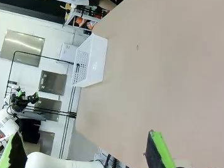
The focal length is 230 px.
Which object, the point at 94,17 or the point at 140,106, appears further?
the point at 94,17

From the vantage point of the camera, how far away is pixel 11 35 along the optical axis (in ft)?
12.659

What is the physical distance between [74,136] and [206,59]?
12.803ft

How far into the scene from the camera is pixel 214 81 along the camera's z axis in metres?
0.397

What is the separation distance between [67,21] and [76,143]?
2125 mm

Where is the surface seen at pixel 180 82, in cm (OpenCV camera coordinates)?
(15.2, -0.1, 49.1)

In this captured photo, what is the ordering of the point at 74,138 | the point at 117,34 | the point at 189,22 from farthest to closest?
the point at 74,138 → the point at 117,34 → the point at 189,22

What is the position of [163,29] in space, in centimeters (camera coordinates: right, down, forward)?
(14.1, -14.5, 59.2)

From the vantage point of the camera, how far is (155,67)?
599 millimetres

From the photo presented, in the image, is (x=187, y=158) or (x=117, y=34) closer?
(x=187, y=158)

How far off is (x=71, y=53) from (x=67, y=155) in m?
1.961

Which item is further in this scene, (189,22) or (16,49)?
(16,49)

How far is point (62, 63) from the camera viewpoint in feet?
13.723

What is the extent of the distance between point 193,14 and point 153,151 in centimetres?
43.6

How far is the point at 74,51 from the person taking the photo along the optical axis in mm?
4142

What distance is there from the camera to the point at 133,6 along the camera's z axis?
2.609 ft

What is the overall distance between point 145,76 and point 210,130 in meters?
0.287

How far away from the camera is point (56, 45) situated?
13.740 ft

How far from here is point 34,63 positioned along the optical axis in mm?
3989

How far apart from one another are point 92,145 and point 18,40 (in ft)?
7.653

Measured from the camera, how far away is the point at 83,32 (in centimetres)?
439.7

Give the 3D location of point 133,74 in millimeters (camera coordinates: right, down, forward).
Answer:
(69, -28, 706)

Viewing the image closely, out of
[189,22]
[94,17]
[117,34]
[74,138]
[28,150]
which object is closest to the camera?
[189,22]
